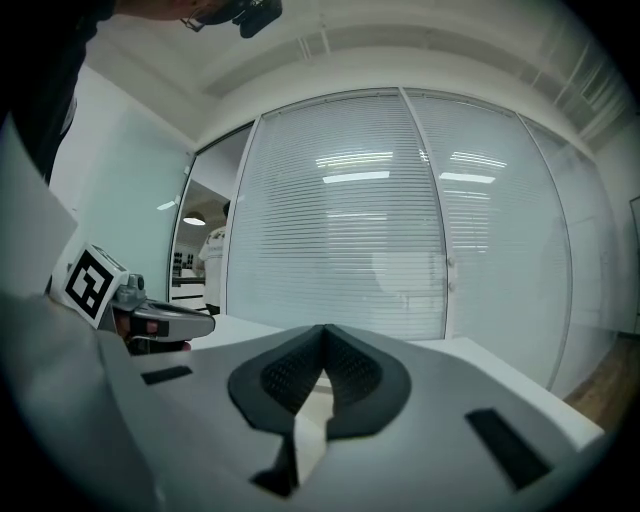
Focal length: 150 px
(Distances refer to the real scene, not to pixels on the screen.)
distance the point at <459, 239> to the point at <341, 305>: 564 millimeters
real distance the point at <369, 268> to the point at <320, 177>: 505 millimeters
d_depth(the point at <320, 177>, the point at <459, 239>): 226 millimeters
